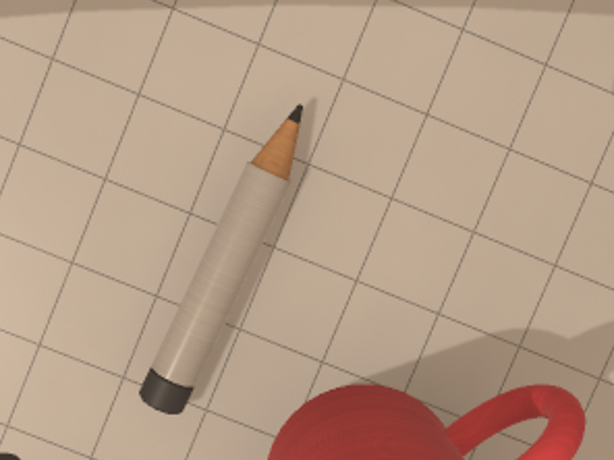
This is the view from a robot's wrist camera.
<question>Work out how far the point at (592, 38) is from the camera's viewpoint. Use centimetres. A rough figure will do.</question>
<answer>approximately 32 centimetres</answer>
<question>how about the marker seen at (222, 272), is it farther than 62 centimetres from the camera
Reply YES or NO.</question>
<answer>NO</answer>
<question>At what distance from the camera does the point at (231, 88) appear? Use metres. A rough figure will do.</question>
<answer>approximately 0.31 metres</answer>
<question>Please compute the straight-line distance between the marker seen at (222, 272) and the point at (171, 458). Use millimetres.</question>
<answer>approximately 69 millimetres</answer>
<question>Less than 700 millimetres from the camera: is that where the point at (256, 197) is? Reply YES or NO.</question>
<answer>YES</answer>
